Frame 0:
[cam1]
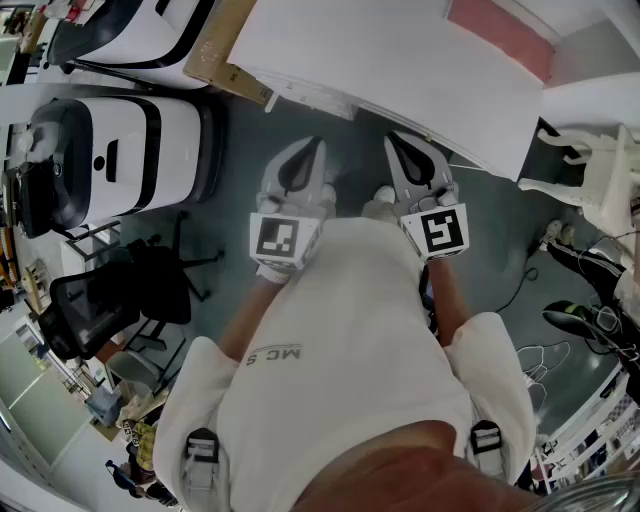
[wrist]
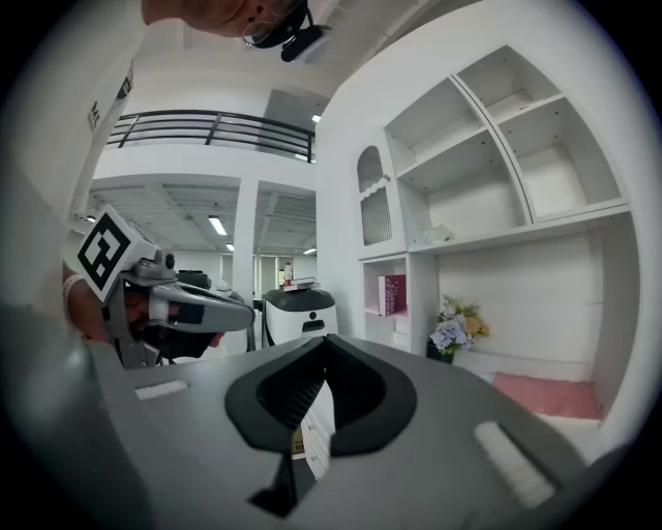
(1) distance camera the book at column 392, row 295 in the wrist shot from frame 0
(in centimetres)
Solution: Estimated at 61 centimeters.
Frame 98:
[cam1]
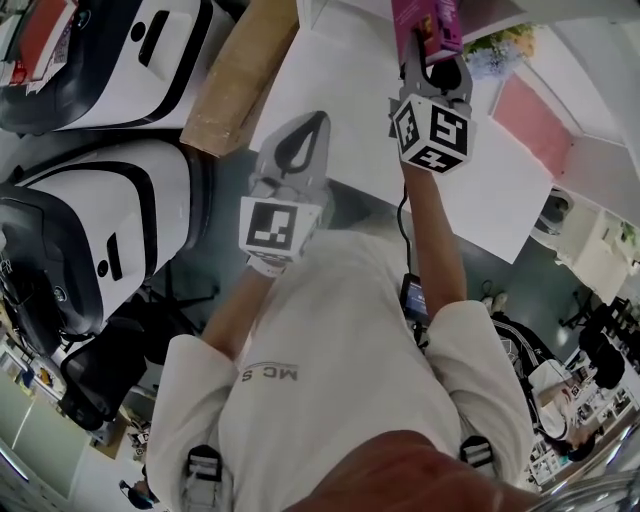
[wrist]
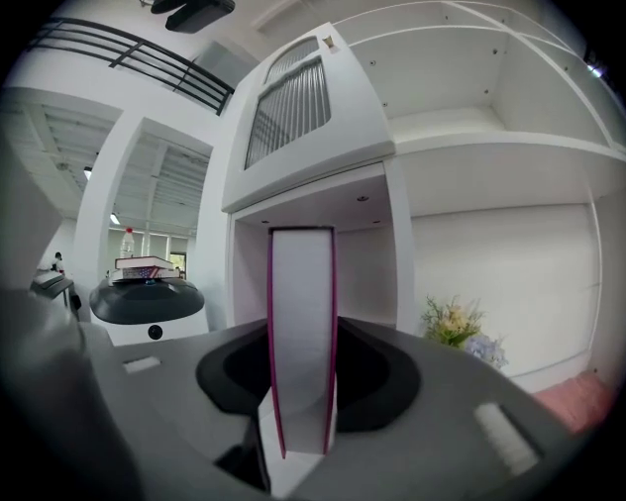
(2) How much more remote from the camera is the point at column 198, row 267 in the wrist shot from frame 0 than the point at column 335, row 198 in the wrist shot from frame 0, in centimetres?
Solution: Something like 273 centimeters.
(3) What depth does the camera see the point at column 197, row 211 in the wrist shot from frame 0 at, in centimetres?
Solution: Roughly 232 centimeters.
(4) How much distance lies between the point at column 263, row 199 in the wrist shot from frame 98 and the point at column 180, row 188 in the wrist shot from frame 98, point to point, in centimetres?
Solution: About 300 centimeters apart.
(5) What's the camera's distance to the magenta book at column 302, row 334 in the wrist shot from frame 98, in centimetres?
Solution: About 7 centimeters from the camera.
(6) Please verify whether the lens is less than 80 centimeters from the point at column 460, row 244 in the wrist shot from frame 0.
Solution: Yes
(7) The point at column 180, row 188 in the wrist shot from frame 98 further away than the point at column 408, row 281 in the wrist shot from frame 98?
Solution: Yes
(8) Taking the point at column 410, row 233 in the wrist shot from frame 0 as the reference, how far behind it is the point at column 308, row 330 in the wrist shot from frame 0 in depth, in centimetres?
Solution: 43 centimeters farther.
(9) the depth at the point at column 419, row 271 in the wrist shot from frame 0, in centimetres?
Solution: 57 centimeters or so.
